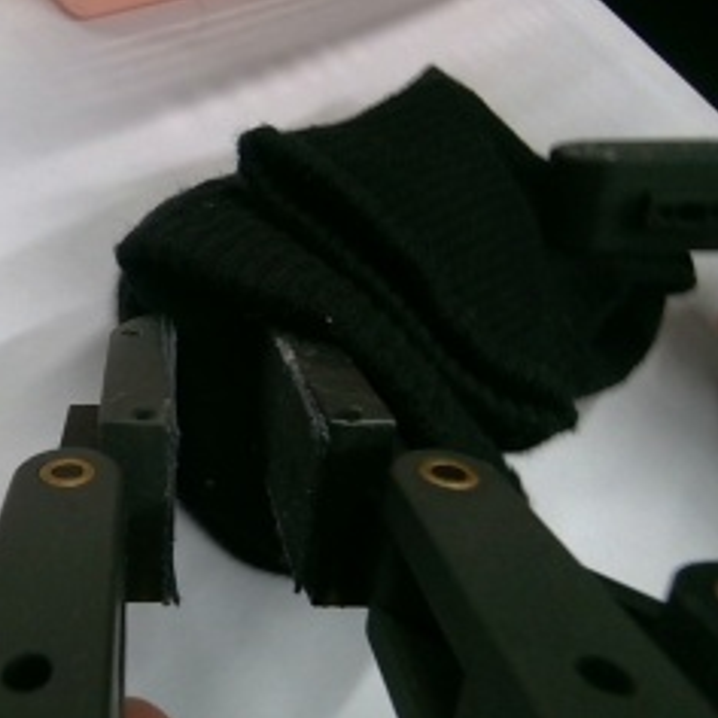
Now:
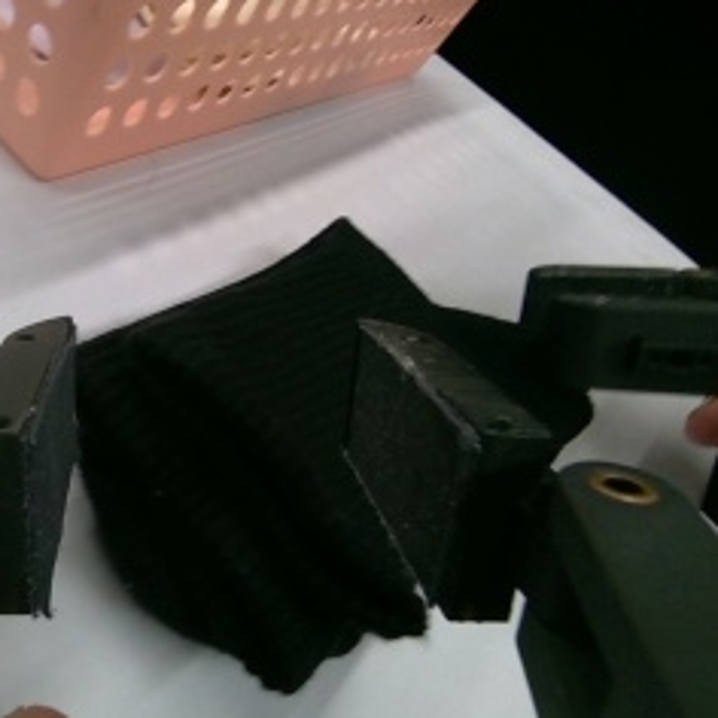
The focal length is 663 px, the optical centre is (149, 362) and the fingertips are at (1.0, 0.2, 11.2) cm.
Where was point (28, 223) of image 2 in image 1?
[65, 70]
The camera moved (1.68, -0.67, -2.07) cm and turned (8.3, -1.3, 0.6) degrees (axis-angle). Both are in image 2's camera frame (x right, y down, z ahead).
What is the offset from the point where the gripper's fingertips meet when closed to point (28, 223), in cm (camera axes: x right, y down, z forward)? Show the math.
Match in image 1: (65, 70)
Lens distortion: small
Without the rotation = (65, 70) rotated by (-8.3, 1.3, -0.6) degrees = (82, 180)
Parallax in x = 82 - 28 = 54 px
Pixels from centre = 82 - 149 = -67 px
Depth = (focal length · move right - pixels from centre · move ahead) / parallax = (663 · 1.68 - (-67) · (-2.07)) / 54 = (1113.84 - 138.69) / 54 = 975.15 / 54 = 18.1 cm
Right of the camera = (x - centre x) · depth / focal length = (28 - 149) · 18.1 / 663 = -3.3 cm
Down from the camera = (y - centre y) · depth / focal length = (223 - 362) · 18.1 / 663 = -3.8 cm
Offset = (right, down, depth) - fingertips = (-3.3, -3.8, 18.1) - (1.0, 0.2, 11.2) = (-4.3, -4.0, 6.9) cm
Between the fingers? no
